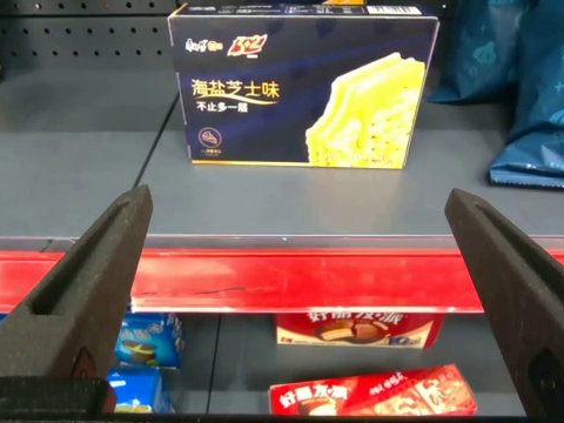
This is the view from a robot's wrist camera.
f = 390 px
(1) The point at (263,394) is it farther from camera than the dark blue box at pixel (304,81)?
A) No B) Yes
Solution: B
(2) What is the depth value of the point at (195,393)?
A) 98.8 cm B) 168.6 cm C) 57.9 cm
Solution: C
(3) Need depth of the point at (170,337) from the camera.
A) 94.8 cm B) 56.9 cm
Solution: B
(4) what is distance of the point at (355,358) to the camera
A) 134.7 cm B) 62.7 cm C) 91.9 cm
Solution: B
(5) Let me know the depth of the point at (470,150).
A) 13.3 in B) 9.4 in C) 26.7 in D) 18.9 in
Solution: A
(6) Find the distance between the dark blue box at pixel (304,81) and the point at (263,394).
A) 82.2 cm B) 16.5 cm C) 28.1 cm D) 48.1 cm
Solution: D
